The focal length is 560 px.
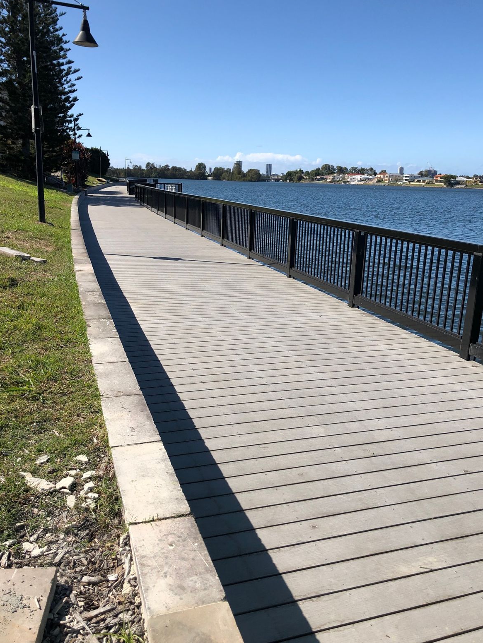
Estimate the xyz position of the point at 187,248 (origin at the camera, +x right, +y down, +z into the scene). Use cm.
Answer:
(-124, -167, 1266)

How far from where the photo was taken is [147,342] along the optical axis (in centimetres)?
548

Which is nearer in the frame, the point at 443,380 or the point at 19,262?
the point at 443,380

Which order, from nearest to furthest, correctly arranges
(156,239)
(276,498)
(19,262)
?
(276,498), (19,262), (156,239)

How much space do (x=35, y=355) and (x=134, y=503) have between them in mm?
2333

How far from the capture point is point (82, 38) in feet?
38.5

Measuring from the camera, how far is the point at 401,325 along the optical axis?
6.64 meters

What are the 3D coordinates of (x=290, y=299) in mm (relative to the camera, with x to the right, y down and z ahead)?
(685, -303, 7749)

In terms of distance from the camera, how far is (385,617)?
84.3 inches

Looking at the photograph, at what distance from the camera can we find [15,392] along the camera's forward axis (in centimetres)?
369

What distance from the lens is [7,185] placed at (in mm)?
23066

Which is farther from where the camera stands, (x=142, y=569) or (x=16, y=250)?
(x=16, y=250)

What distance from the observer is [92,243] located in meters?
12.8

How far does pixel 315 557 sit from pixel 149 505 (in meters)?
0.77

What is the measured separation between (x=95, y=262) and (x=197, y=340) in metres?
5.37

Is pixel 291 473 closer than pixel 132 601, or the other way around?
pixel 132 601

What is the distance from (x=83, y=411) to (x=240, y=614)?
1.76 m

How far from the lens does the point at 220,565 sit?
2.41 m

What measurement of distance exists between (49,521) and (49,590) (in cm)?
55

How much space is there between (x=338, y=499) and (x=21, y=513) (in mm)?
1550

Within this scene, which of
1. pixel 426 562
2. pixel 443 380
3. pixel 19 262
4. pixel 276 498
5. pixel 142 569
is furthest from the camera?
pixel 19 262

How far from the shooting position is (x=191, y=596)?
1880 millimetres

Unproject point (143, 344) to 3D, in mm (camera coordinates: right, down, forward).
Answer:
(-959, 224, 5407)
